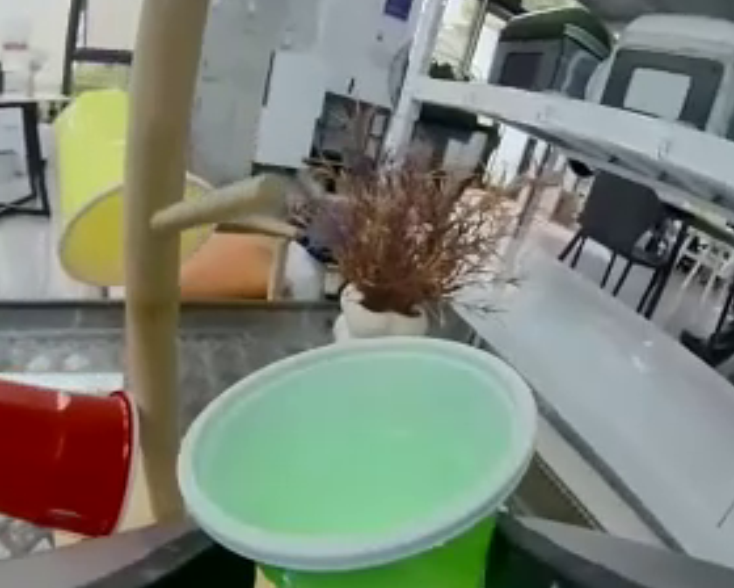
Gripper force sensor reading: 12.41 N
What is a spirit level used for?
It is used to check whether a surface is perfectly horizontal or vertical.
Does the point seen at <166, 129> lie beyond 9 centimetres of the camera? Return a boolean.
true
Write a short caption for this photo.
Colourful cups around a wooden stand, seen from a gripper's camera.
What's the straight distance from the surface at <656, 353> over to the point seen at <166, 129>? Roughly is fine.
about 98 centimetres
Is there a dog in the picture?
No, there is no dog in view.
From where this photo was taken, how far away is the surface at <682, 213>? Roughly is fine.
about 170 centimetres
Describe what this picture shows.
A gripper holds a green cup near a wooden stand with a red cup and a yellow cup beside it, with a dried reddish-brown plant, shelves and chairs behind.
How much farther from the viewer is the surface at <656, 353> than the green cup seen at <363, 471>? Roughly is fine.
about 67 centimetres
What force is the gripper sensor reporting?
The gripper force sensor reports 12.41 N.
